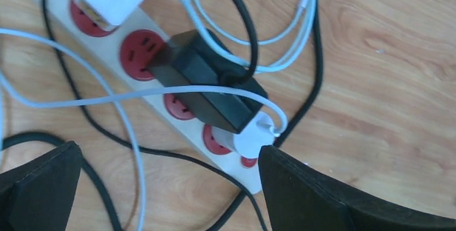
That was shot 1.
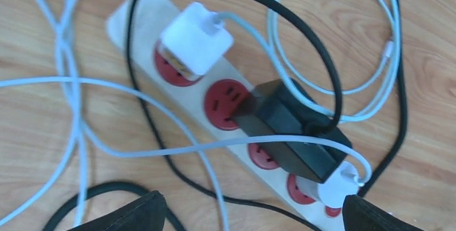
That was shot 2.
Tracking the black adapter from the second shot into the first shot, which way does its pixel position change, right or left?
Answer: left
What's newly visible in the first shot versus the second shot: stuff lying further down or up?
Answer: down
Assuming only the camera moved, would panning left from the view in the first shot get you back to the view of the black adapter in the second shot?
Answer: yes
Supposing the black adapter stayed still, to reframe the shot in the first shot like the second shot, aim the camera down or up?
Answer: up
